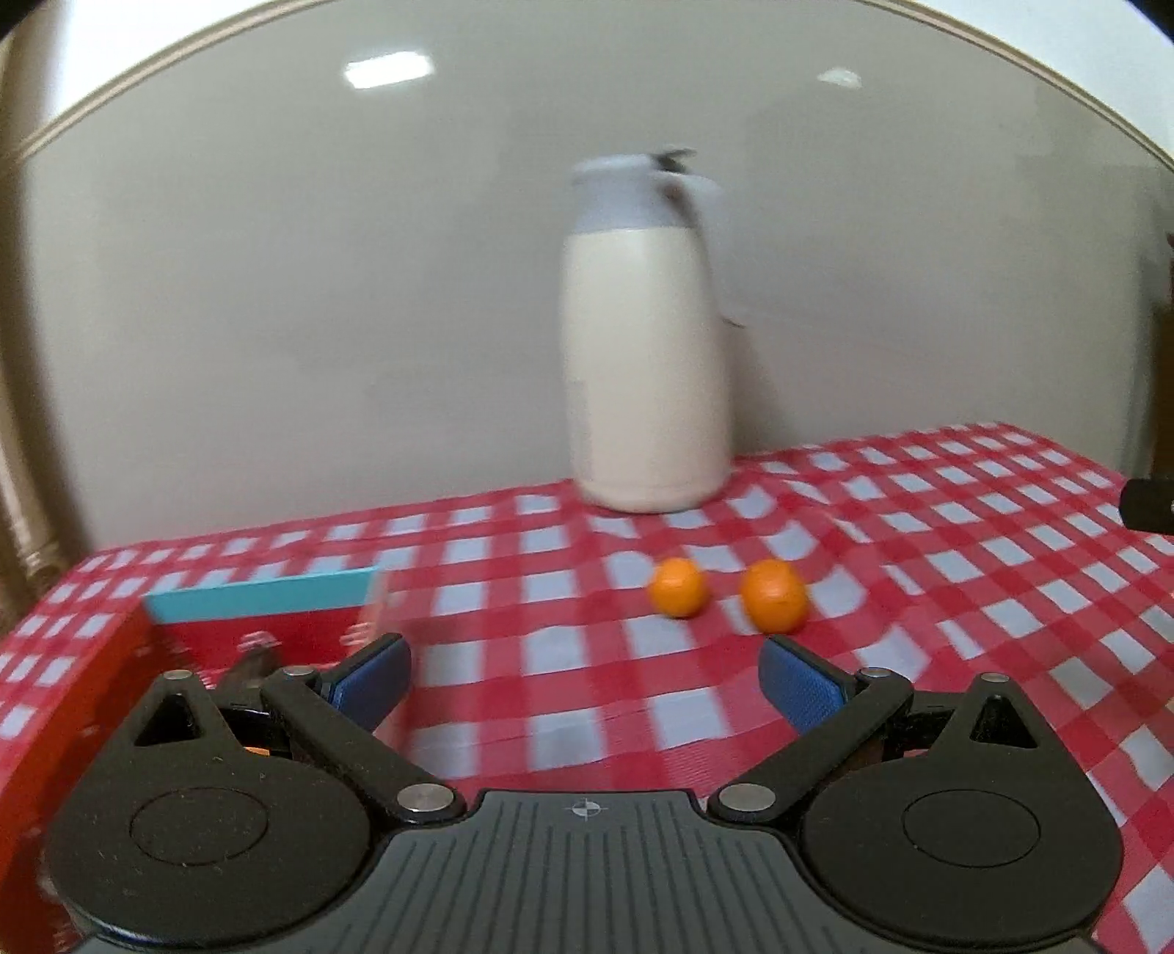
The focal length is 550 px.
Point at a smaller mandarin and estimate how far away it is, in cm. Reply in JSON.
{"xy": [679, 591], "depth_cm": 28.7}
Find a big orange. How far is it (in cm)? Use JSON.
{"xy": [772, 588], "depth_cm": 26.2}
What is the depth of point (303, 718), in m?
0.076
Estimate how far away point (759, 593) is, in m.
0.264
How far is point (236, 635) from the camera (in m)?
0.262
